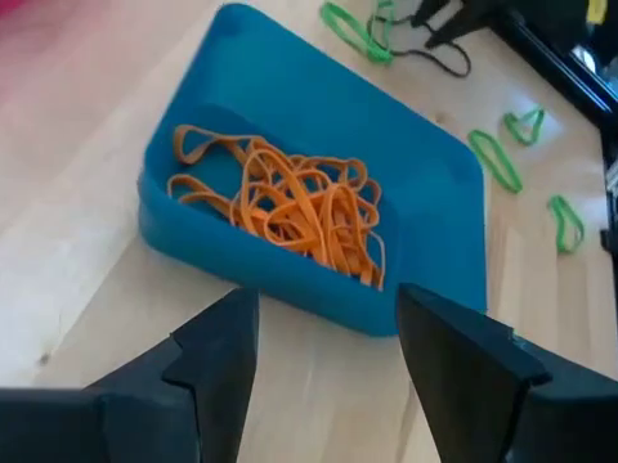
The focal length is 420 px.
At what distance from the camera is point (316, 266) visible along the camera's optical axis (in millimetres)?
177

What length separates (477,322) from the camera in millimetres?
82

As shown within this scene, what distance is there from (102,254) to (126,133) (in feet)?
0.235

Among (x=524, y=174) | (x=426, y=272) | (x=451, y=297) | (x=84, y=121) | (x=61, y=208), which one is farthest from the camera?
(x=524, y=174)

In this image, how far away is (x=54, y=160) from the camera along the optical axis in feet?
0.658

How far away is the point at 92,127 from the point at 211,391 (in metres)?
0.199

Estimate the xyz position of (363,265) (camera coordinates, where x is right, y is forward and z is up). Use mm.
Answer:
(33, 257, -21)

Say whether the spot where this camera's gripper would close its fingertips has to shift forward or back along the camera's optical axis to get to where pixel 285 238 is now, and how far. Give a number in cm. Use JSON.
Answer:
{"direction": "forward", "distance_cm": 12.6}

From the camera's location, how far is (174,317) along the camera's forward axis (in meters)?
0.203

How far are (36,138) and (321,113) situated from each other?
0.519 feet

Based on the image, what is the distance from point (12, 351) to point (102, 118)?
4.94 inches

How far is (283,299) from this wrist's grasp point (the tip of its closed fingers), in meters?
0.123

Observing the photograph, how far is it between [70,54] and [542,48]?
0.545 meters

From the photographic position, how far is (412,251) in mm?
290

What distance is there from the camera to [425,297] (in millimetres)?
96

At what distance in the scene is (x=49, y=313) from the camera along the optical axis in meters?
0.176

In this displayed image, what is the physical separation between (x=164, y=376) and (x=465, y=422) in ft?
0.173

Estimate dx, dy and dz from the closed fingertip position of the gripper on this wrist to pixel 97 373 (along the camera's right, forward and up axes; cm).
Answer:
(-9.8, 6.7, -4.2)

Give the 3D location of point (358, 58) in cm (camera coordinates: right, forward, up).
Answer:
(4.2, 36.1, 14.9)

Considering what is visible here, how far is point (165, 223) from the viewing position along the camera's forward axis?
0.566ft

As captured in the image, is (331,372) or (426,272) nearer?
(331,372)

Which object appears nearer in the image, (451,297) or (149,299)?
(149,299)

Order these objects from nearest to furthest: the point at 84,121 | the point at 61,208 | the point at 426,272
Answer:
the point at 61,208 → the point at 84,121 → the point at 426,272

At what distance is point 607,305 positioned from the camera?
16.56 inches

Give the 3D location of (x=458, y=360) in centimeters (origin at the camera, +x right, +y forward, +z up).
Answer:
(2.7, 7.6, -2.3)

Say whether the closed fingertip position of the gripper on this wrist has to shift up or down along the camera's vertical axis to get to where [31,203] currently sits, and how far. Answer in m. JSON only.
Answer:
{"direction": "up", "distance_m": 0.033}
